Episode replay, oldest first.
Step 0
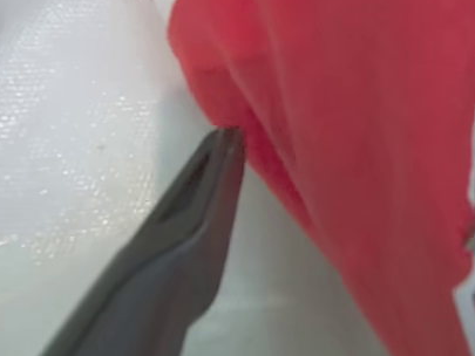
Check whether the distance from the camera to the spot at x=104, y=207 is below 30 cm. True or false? True
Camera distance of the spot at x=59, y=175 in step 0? Along the camera's viewing axis, the spot at x=59, y=175 in step 0 is 14.6 cm out.
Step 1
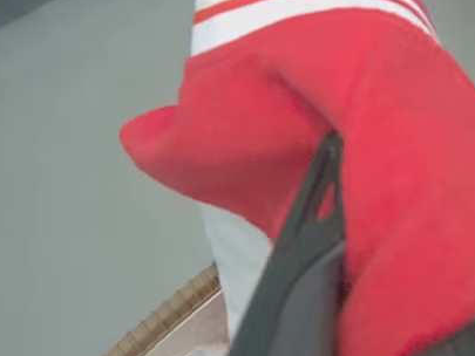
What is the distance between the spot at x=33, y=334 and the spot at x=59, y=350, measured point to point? A string stretched from the spot at x=33, y=334 to the spot at x=59, y=350 would measure 2.7 cm.
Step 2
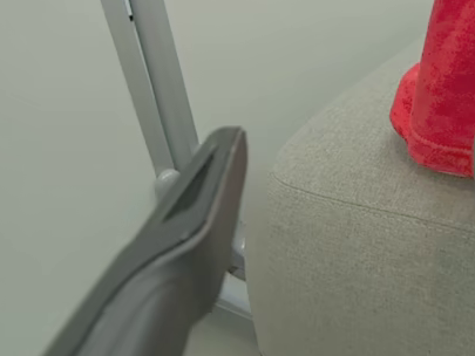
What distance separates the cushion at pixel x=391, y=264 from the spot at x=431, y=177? Measured in 3D, the distance from the cushion at pixel x=391, y=264 to the spot at x=431, y=177 is 7.5 cm.
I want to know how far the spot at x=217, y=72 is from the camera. The camera sees the spot at x=217, y=72 at a depth of 82.1 cm.
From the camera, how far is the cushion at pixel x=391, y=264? The cushion at pixel x=391, y=264 lies at roughly 42.8 cm from the camera.
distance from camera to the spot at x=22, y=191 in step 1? The image puts the spot at x=22, y=191 in step 1 at a depth of 52.7 cm.
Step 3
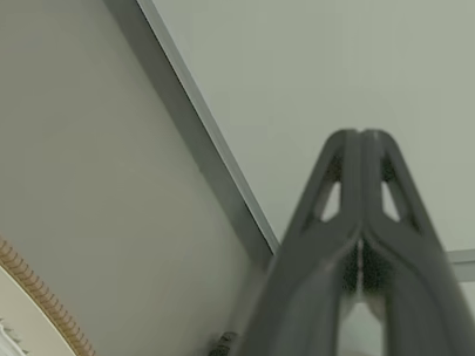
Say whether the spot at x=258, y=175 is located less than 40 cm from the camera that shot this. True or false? False
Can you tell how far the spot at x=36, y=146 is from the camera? The depth at the spot at x=36, y=146 is 69.3 cm.
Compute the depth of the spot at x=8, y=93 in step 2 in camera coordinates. The spot at x=8, y=93 in step 2 is at a depth of 63.2 cm.
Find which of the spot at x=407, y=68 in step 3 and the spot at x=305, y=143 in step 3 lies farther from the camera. Comparing the spot at x=305, y=143 in step 3 and the spot at x=407, y=68 in step 3, the more distant object is the spot at x=305, y=143 in step 3.
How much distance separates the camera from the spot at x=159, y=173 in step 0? In camera coordinates, the spot at x=159, y=173 in step 0 has a depth of 14.8 cm.
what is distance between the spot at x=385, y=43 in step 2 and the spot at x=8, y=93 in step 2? A string stretched from the spot at x=385, y=43 in step 2 to the spot at x=8, y=93 in step 2 would measure 74.2 cm.
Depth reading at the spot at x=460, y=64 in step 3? Relative to the camera, the spot at x=460, y=64 in step 3 sits at a depth of 67.5 cm.
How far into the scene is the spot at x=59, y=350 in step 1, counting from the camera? The depth of the spot at x=59, y=350 in step 1 is 44.6 cm.
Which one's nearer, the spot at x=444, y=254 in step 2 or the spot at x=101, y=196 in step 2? Of the spot at x=444, y=254 in step 2 and the spot at x=101, y=196 in step 2, the one in front from the camera's view is the spot at x=444, y=254 in step 2.
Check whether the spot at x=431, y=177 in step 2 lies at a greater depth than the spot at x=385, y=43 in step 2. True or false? False
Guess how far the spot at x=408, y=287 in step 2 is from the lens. The distance from the camera to the spot at x=408, y=287 in step 2 comes out to 41.8 cm.
